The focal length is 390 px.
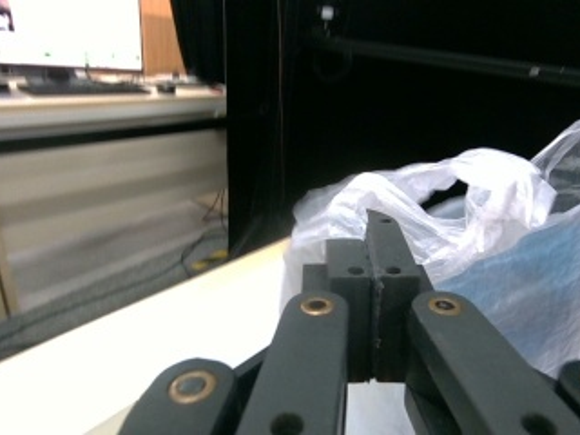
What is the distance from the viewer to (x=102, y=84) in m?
1.731

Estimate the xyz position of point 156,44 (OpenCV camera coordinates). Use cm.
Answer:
(-87.0, -114.0, 265.5)

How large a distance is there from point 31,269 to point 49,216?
0.382m

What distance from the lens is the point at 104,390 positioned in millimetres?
422

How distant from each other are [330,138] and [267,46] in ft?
1.412

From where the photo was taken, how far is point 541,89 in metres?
1.079

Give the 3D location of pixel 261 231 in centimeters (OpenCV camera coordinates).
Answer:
(-12.2, 6.1, 179.4)

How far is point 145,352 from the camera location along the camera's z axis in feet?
1.551

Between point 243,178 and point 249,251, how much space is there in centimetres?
34.3

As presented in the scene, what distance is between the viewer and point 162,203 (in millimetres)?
1879

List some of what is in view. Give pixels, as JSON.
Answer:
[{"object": "blue package", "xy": [535, 280]}, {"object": "bag", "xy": [497, 198]}]

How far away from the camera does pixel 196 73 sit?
232.7 cm

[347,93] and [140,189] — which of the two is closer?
[347,93]

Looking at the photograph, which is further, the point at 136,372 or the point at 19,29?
the point at 19,29

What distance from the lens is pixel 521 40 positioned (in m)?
1.101

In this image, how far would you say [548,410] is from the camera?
4.5 centimetres

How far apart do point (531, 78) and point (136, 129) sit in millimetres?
1149

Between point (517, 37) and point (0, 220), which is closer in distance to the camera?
point (517, 37)
